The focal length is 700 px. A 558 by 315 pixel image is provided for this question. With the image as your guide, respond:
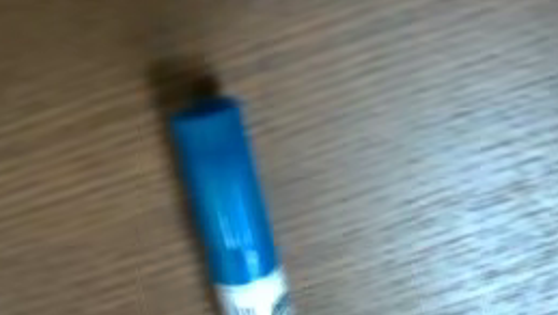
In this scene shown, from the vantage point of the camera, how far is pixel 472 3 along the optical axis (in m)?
0.15

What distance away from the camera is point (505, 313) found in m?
0.18

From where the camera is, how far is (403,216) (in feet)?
0.55

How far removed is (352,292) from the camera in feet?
0.56

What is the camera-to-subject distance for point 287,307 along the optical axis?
0.17 m

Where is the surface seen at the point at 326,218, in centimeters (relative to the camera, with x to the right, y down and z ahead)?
(1.1, 1.5, 16.4)

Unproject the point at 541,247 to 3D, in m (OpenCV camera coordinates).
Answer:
(0.066, 0.023, 0.175)

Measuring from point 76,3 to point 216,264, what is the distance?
62mm

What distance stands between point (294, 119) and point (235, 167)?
0.060ft

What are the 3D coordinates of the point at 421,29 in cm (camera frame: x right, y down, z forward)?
(3.0, -2.7, 15.1)

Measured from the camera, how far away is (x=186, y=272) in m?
0.16

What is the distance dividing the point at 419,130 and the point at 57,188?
81mm

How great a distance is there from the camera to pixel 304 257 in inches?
6.56

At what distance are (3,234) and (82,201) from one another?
0.064ft

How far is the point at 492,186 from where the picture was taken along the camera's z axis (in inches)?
6.57

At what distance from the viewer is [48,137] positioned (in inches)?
5.82

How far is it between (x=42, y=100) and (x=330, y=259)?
7.5 cm

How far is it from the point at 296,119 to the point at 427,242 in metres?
0.05
